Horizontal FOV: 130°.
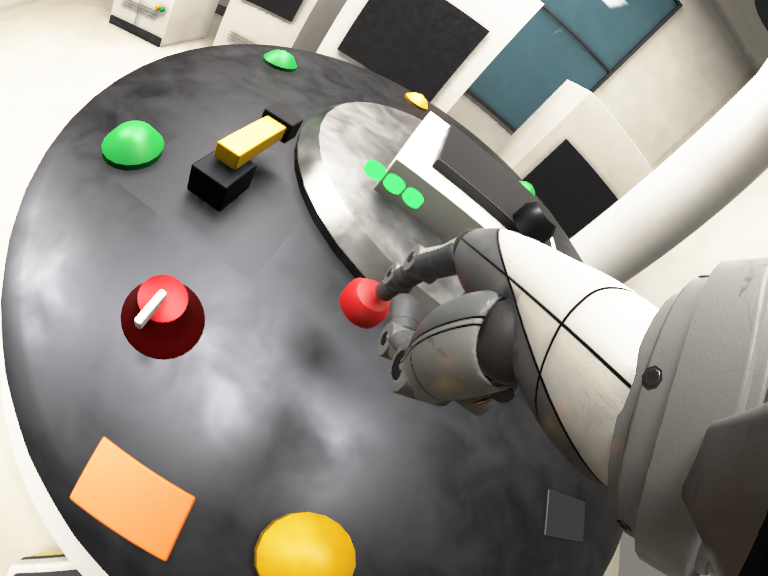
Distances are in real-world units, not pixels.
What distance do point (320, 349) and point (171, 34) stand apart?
3.02 m

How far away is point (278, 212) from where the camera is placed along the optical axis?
324 mm

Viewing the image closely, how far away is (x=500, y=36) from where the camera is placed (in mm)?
1334

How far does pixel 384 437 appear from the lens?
256 mm

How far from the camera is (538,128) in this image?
64.28 inches

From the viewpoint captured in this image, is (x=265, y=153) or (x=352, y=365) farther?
(x=265, y=153)

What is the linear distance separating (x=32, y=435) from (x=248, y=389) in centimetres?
16.3

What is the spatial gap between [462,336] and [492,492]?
28.2 cm

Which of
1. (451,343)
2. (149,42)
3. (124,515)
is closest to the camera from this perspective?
(451,343)

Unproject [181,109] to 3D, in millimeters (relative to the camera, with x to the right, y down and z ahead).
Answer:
(-249, -219, 322)

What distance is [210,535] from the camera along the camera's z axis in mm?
149

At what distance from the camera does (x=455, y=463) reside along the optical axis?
0.28m

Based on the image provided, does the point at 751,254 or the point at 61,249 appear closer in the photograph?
the point at 61,249

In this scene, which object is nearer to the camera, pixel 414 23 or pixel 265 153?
pixel 265 153

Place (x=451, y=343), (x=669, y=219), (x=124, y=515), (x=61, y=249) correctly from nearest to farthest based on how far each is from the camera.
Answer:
(x=451, y=343) → (x=124, y=515) → (x=61, y=249) → (x=669, y=219)

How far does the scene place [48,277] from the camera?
0.16 meters

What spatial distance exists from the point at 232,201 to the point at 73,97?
211.4cm

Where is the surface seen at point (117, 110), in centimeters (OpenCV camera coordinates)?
(-30.7, -20.5, 26.5)

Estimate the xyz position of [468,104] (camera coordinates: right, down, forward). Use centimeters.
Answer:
(81.4, -176.7, 285.0)

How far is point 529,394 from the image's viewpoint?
68mm

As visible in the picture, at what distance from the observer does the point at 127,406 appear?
0.16m

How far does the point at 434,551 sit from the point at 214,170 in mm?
378

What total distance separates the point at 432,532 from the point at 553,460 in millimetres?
215
